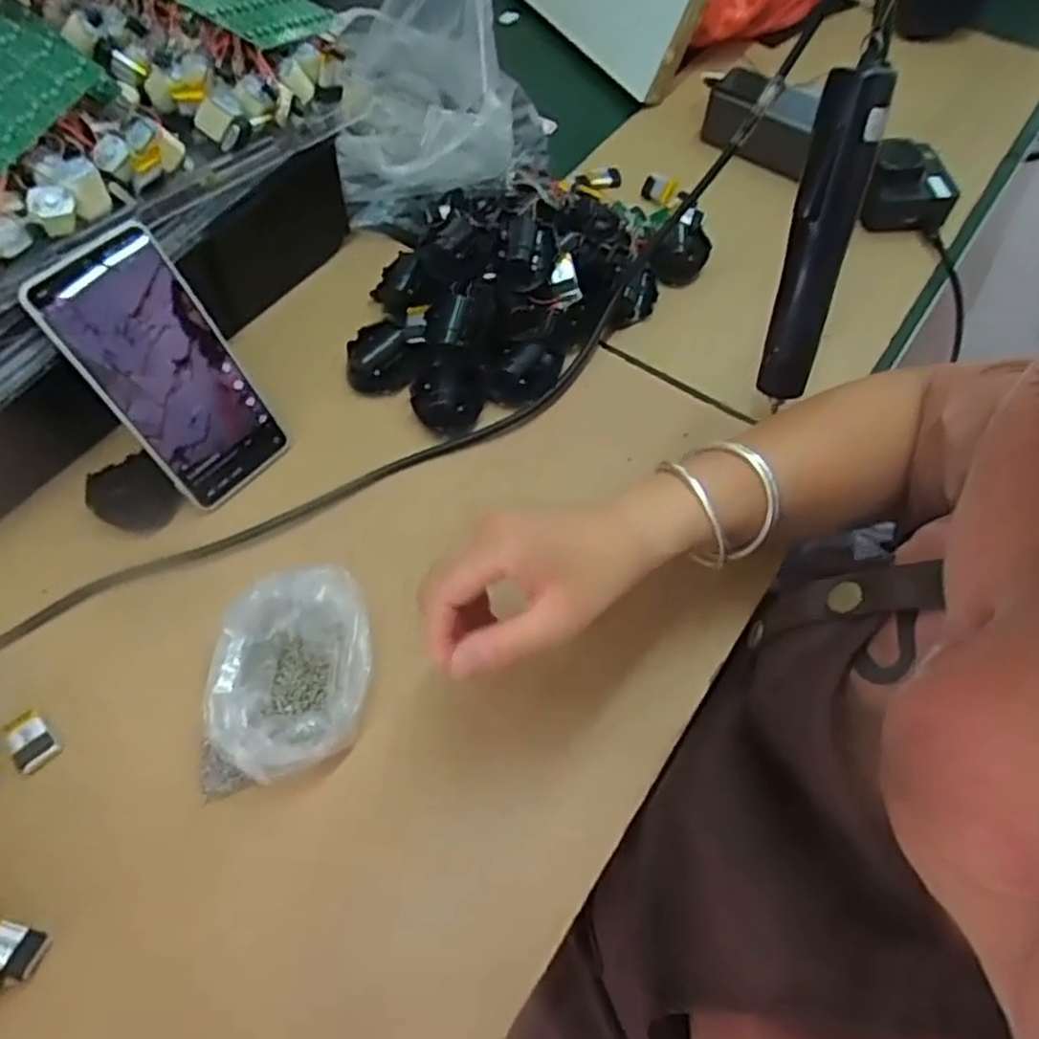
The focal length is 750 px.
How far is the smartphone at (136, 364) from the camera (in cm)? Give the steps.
Opposite edges: (70, 252), (255, 476)
True size parallel to the image plane ≈ 17.9 cm
Size in the image = √((255 − 70)² + (476 − 252)²) = 291 px
Depth = focal length × true size / size in the image = 750 × 17.9 / 291 = 46.1 cm
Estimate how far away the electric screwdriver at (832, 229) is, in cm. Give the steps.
Opposite edges: (864, 67), (774, 400)
True size parallel to the image plane ≈ 21.4 cm
Size in the image = √((864 − 774)² + (400 − 67)²) = 345 px
Depth = focal length × true size / size in the image = 750 × 21.4 / 345 = 46.5 cm
